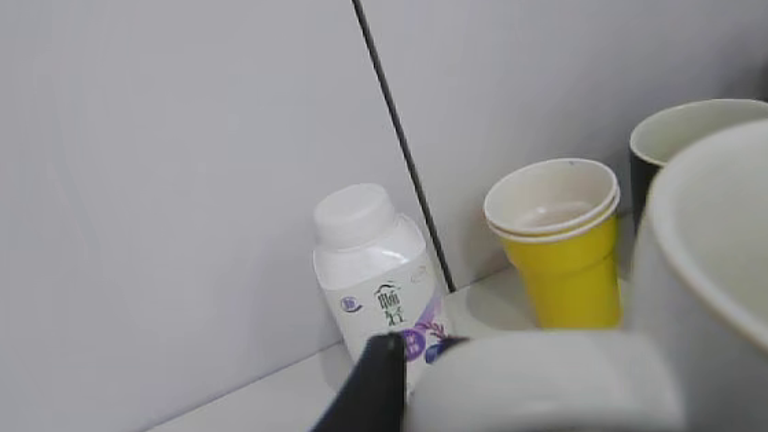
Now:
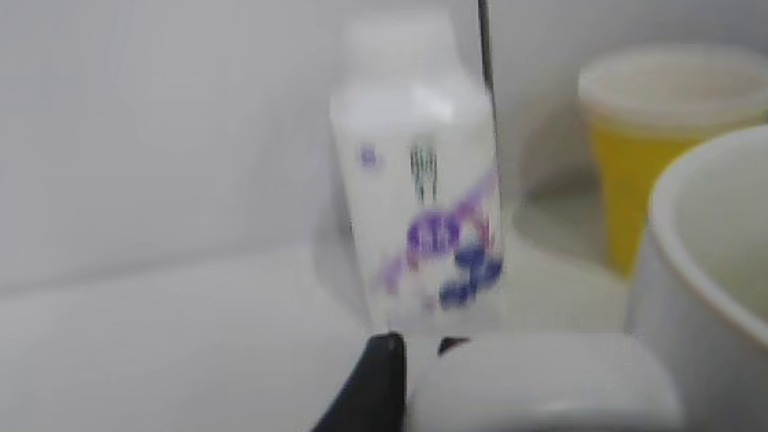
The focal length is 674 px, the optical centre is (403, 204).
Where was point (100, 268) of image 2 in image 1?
[155, 411]
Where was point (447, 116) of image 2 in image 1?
[398, 259]
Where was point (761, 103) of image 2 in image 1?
[610, 203]
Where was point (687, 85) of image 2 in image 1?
[567, 188]
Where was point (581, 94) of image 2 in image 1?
[488, 214]
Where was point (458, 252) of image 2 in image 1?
[426, 353]
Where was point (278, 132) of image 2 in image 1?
[274, 277]
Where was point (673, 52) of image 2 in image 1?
[552, 165]
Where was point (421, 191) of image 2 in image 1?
[390, 319]
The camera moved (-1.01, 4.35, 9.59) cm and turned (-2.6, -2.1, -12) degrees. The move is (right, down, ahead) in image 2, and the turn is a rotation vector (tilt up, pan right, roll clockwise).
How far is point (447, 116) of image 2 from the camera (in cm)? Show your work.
Same point in image 1: (398, 259)
Lens distortion: small
With the camera's turn undone = (398, 259) rotated by (2.6, 2.1, 12) degrees = (414, 229)
Parallax in y = 229 - 116 = 113 px
Pixels from centre = 229 - 204 = 25 px
Depth = (focal length × move down - pixels from centre × move ahead) / parallax = (674 × 4.35 - 25 × 9.59) / 113 = (2931.9 - 239.75) / 113 = 2692.15 / 113 = 23.8 cm
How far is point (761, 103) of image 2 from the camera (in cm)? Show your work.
Same point in image 1: (610, 203)
Lens distortion: small
With the camera's turn undone = (610, 203) rotated by (2.6, 2.1, 12) degrees = (636, 219)
Parallax in x = 636 - 761 = -125 px
Pixels from centre = 636 - 403 = 233 px
Depth = (focal length × move right - pixels from centre × move ahead) / parallax = (674 × (-1.01) - 233 × 9.59) / (-125) = (-680.74 - 2234.47) / (-125) = -2915.21 / (-125) = 23.3 cm
